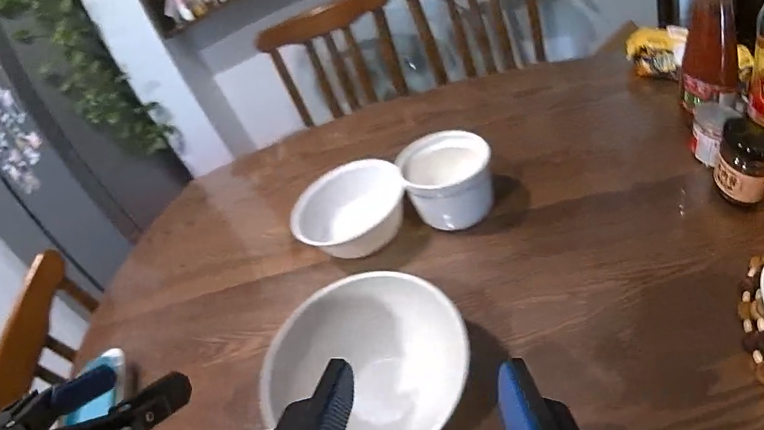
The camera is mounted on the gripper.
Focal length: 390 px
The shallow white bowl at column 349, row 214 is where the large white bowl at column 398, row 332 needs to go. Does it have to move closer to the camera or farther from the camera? Farther.
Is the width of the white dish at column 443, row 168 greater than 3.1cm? Yes.
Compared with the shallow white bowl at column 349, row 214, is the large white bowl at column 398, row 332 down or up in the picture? Down.
